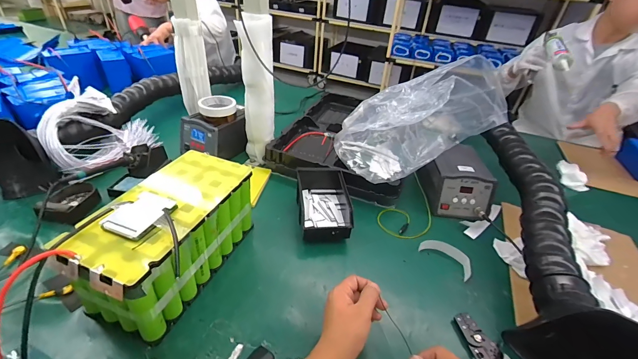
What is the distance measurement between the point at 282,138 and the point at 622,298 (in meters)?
0.774

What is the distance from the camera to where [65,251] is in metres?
0.375

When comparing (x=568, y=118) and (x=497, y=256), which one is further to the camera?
(x=568, y=118)

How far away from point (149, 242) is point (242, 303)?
7.00 inches

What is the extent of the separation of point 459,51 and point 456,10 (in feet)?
1.047

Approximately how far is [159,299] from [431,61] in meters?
2.090

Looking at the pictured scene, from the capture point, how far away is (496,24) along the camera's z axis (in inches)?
81.46

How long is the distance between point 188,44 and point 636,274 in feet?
3.620

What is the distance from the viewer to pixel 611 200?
0.882m

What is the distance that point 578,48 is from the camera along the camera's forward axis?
1.181 meters

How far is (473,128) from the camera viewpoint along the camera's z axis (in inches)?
29.55

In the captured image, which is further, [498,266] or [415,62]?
[415,62]

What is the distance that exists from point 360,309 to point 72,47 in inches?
52.98

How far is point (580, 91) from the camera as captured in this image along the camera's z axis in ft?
3.929

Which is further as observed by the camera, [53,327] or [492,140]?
[492,140]

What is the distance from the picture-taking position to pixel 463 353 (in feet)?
1.526

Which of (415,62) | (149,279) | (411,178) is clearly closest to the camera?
(149,279)

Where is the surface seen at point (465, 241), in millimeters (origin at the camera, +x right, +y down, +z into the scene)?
(313, 133, 654)

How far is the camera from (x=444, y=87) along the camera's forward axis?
625 mm

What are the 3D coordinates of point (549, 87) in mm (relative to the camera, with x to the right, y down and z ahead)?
(937, -374, 1240)

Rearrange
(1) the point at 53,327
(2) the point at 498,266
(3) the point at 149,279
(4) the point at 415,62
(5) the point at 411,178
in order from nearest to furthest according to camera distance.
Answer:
(3) the point at 149,279 < (1) the point at 53,327 < (2) the point at 498,266 < (5) the point at 411,178 < (4) the point at 415,62

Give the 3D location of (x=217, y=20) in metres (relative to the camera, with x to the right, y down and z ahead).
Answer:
(-0.456, -0.712, 1.367)

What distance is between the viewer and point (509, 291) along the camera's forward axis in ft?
1.800
